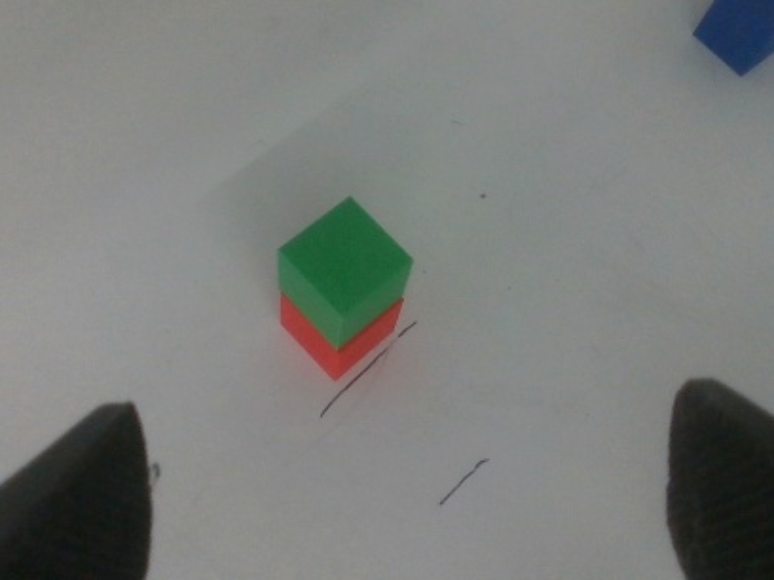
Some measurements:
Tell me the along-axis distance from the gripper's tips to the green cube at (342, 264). 28.5 centimetres
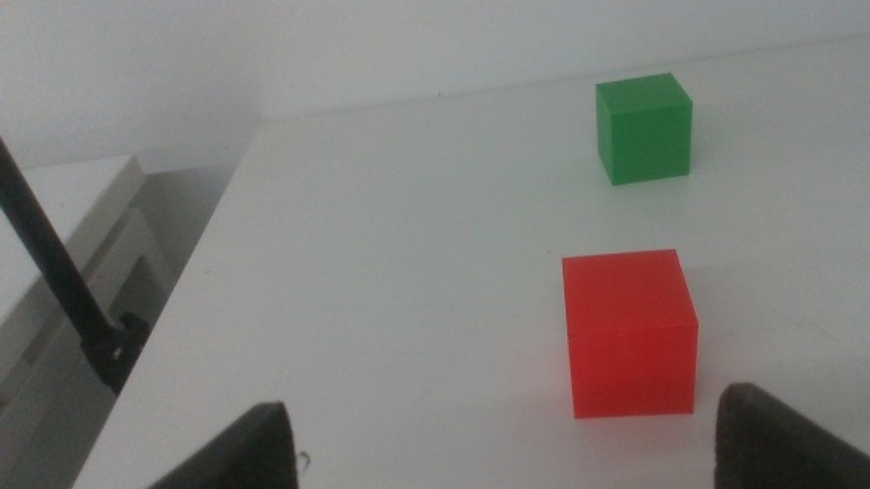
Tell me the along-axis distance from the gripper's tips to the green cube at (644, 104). 33.3 centimetres
